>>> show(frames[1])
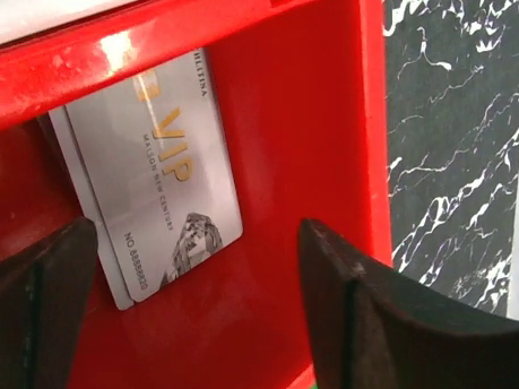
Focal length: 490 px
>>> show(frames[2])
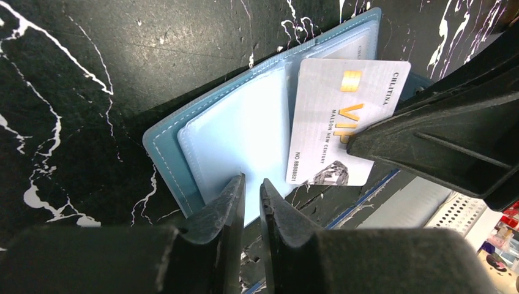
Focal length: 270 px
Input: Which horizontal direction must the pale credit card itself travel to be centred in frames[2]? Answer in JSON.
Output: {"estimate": "left"}
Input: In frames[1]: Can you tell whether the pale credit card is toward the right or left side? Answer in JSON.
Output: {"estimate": "left"}
